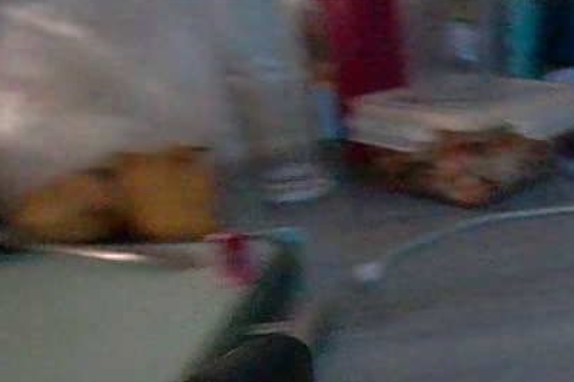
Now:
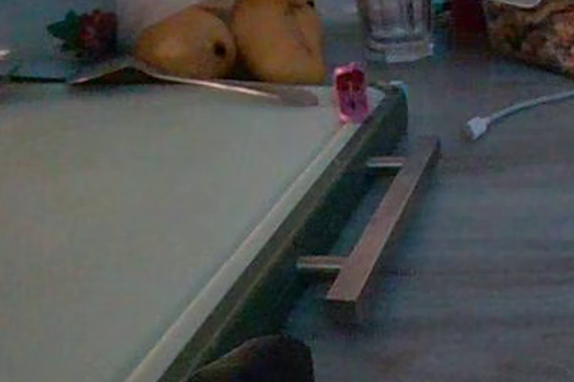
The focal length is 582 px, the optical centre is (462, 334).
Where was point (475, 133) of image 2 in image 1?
[366, 281]
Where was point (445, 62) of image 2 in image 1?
[339, 198]
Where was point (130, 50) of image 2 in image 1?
[2, 218]
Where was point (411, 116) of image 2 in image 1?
[303, 263]
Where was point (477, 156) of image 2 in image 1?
[368, 306]
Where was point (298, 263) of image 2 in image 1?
out of view
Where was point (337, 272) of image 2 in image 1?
out of view
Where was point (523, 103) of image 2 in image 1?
[415, 240]
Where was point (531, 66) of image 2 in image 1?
[423, 198]
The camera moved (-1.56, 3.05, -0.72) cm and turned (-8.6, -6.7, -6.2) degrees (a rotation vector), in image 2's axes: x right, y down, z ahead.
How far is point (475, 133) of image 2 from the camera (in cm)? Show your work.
In image 1: (366, 281)
Lens distortion: small
Corrected for the turn = (366, 281) rotated by (8.6, 6.7, 6.2) degrees = (444, 186)
Parallax in y = 186 - 133 = 53 px
Pixels from centre = 186 - 334 = -148 px
Depth = (focal length * move down - pixels from centre * move ahead) / parallax = (582 * 3.05 - (-148) * (-0.72)) / 53 = (1775.1 - 106.56) / 53 = 1668.54 / 53 = 31.5 cm
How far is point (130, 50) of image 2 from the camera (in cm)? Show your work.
In image 1: (2, 218)
Lens distortion: too large to triangulate
Depth ~ 36.2 cm
